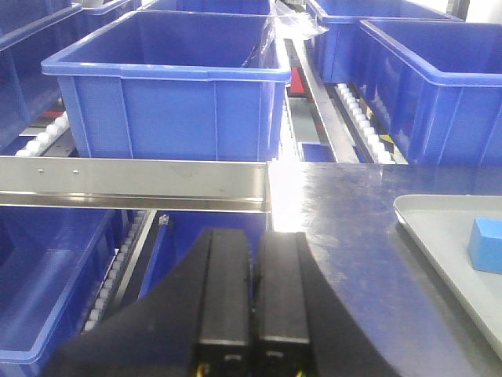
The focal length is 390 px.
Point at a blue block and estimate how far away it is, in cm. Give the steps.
Pixel: (486, 246)
Opposite edges: (484, 217), (484, 271)
Span in the image = 271 - 217 = 54 px
Physical span ≈ 4.8 cm
Distance from the camera = focal length × physical span / span in the image = 390 × 4.8 / 54 = 34.7 cm
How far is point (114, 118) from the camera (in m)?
0.560
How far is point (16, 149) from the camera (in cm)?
65.4
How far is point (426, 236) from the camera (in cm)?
41.0
